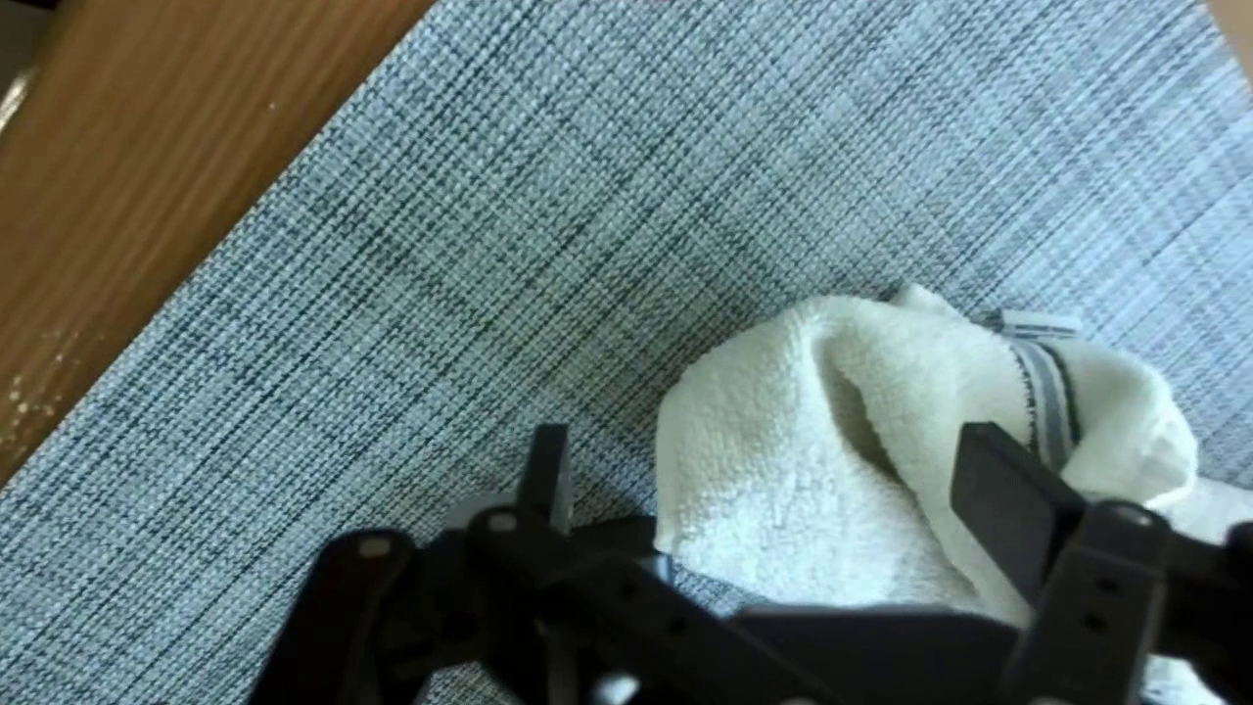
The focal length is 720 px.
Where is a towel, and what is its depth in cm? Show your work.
Location: (811, 419)
Edge pixels: (658, 425), (1195, 477)
Apparent size = √((1195 - 658)² + (477 - 425)²) = 540 px
Physical size ≈ 13.7 cm
Depth = focal length × physical size / apparent size = 720 × 13.7 / 540 = 18.3 cm
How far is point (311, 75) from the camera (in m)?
0.185
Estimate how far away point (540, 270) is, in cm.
20.9
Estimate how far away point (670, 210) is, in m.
0.209
